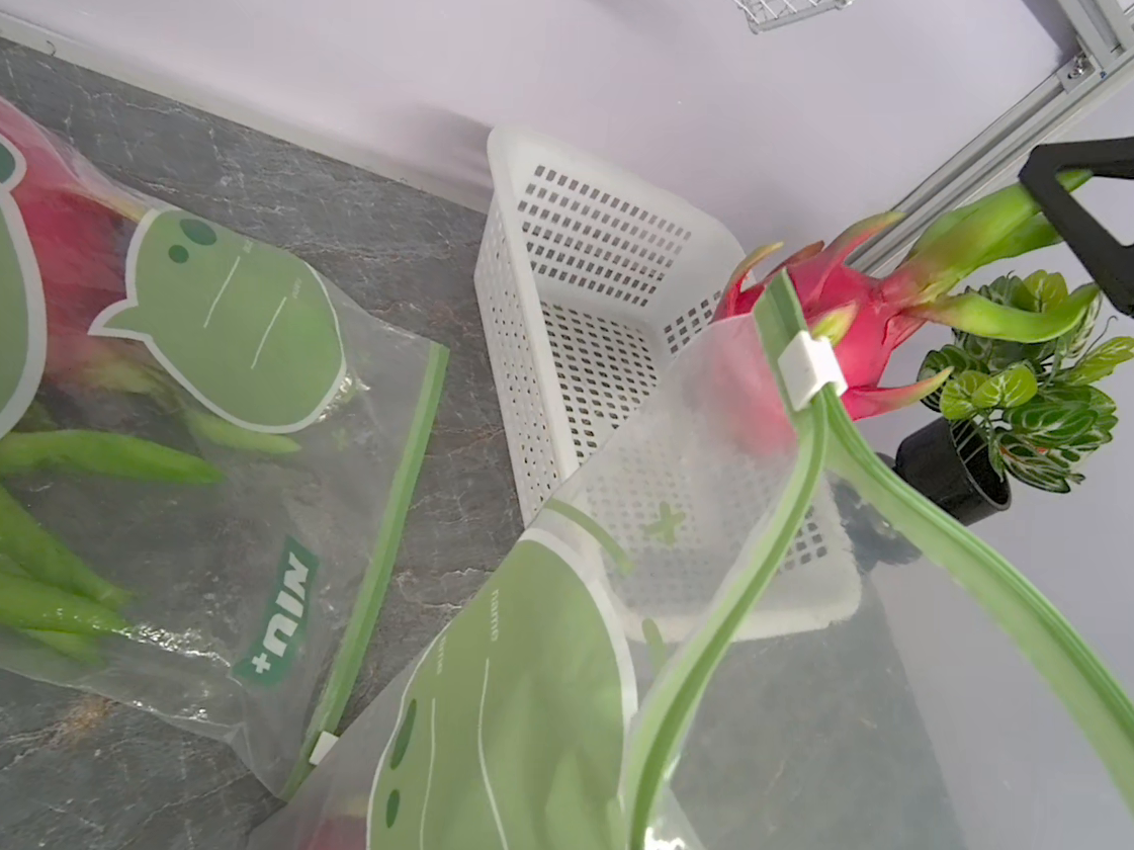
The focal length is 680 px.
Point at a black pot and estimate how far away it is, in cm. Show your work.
Location: (944, 462)
Edge pixels: (923, 428), (978, 521)
Apparent size = √((978 − 923)² + (521 − 428)²) = 108 px
Physical size ≈ 8.6 cm
Depth = focal length × physical size / apparent size = 680 × 8.6 / 108 = 54.1 cm
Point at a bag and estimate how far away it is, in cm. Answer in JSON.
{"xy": [26, 420], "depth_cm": 25.1}
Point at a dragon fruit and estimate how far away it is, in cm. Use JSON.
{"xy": [924, 285], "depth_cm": 33.3}
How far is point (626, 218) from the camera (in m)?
0.566
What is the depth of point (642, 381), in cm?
62.1
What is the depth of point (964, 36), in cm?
61.3
